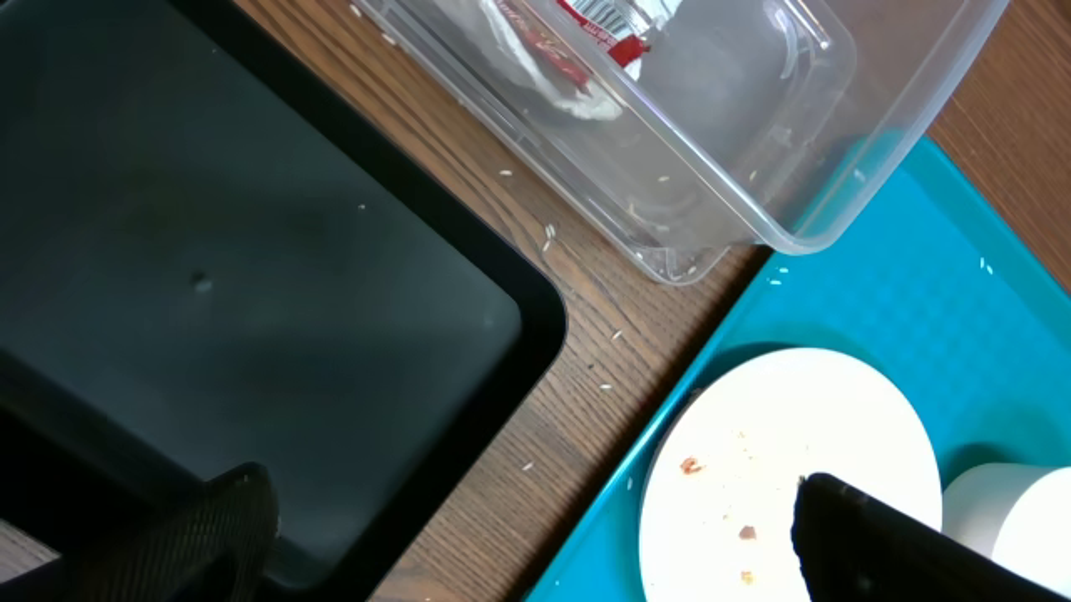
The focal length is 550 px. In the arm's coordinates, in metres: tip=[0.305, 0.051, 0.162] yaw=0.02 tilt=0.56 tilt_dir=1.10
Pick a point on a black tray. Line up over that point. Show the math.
Black tray: pixel (273, 311)
Where the gripper would land: (435, 383)
Error right in the picture ~ -0.071 m
Error up in the picture ~ 0.032 m
Picture right, in the arm's axes = (cos(yaw), sin(yaw)) = (cos(0.02), sin(0.02)) = (1.000, 0.020)
Picture up, in the arm's axes = (-sin(yaw), cos(yaw)) = (-0.020, 1.000)
Move = error right * picture right + error up * picture up = -0.071 * (1.000, 0.020) + 0.032 * (-0.020, 1.000) = (-0.072, 0.031) m
Target = tip + move = (0.305, 0.051) + (-0.072, 0.031) = (0.233, 0.082) m
Distance to move = sqrt((-0.072)**2 + 0.031**2) = 0.078 m
Already lined up (within 0.02 m)? 0.078 >= 0.02, so no
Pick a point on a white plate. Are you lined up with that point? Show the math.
White plate: pixel (805, 415)
Where the gripper would land: (435, 383)
Error right in the picture ~ 0.201 m
Error up in the picture ~ -0.022 m
Picture right, in the arm's axes = (cos(yaw), sin(yaw)) = (cos(0.02), sin(0.02)) = (1.000, 0.020)
Picture up, in the arm's axes = (-sin(yaw), cos(yaw)) = (-0.020, 1.000)
Move = error right * picture right + error up * picture up = 0.201 * (1.000, 0.020) + (-0.022) * (-0.020, 1.000) = (0.201, -0.018) m
Target = tip + move = (0.305, 0.051) + (0.201, -0.018) = (0.506, 0.033) m
Distance to move = sqrt(0.201**2 + (-0.018)**2) = 0.202 m
Lined up (within 0.02 m)? 0.202 >= 0.02, so no
